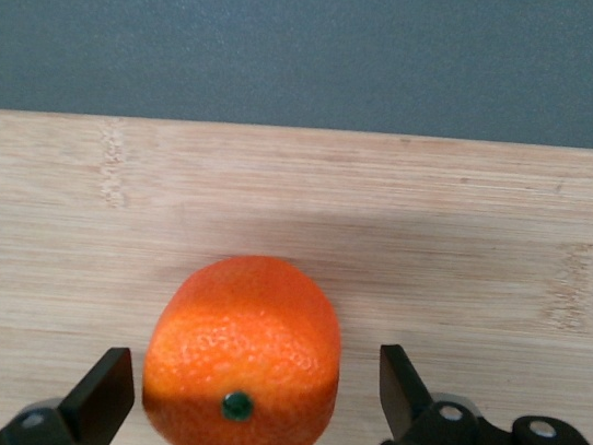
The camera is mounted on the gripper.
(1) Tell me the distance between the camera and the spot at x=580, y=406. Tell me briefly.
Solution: It's 181 mm away.
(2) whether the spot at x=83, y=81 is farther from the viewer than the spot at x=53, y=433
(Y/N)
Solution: Y.
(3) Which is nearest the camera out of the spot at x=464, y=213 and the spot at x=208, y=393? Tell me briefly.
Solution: The closer one is the spot at x=208, y=393.
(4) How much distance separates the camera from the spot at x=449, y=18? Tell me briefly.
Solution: Depth: 159 mm.
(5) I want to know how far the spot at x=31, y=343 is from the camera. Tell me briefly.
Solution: It's 181 mm away.
